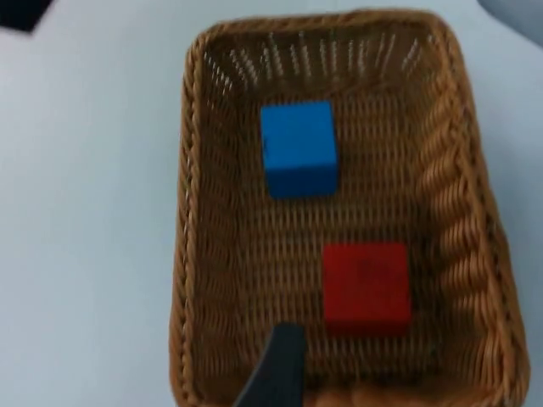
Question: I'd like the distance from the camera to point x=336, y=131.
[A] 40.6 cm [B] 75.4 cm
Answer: A

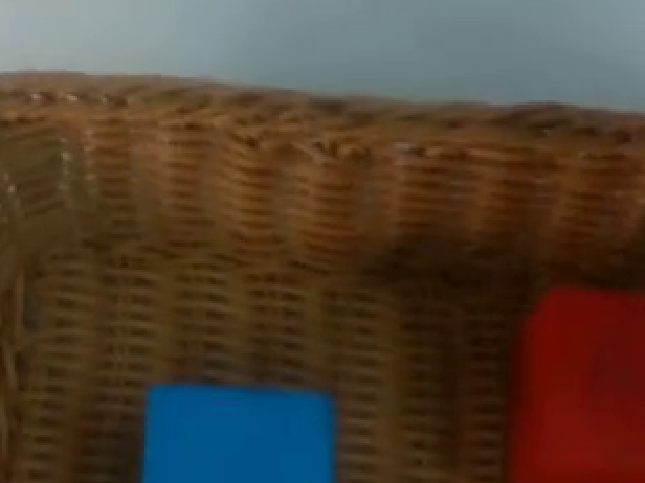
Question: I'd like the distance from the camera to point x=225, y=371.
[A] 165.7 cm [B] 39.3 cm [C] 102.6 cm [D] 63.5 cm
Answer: B

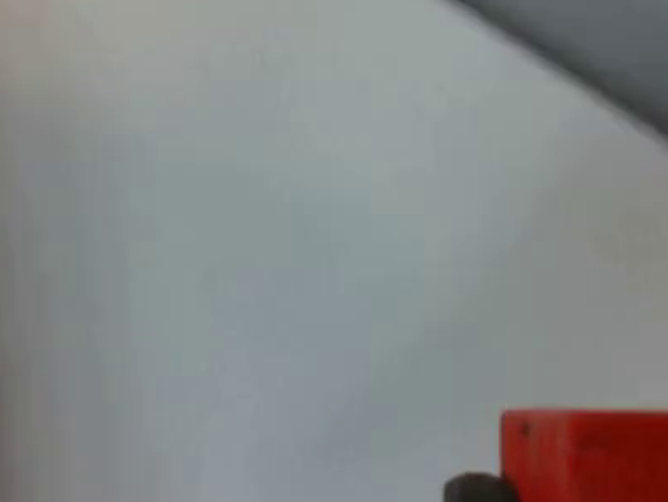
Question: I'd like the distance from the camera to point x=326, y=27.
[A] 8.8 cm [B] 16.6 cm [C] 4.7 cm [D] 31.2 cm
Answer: D

